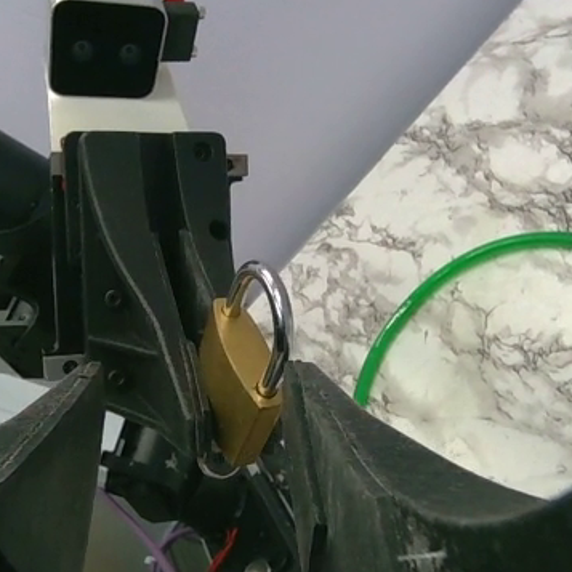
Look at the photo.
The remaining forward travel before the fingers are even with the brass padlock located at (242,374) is 0.5 centimeters.
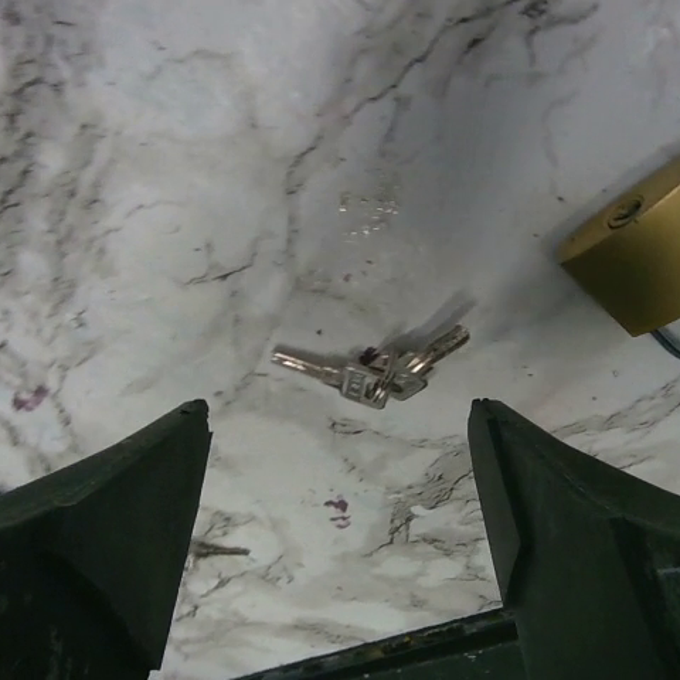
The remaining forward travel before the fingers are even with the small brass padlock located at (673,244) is 1.7 centimeters.
